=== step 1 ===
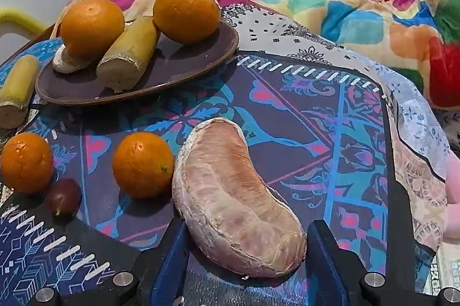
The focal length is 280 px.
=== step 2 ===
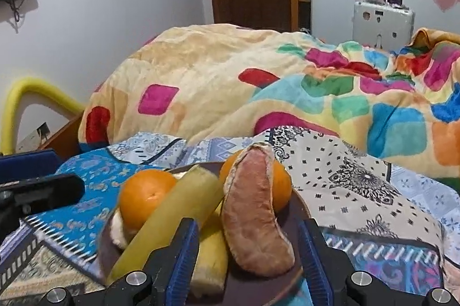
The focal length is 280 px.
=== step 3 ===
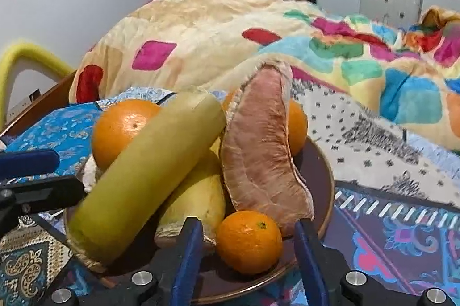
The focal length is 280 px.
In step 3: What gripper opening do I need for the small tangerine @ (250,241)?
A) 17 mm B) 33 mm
B
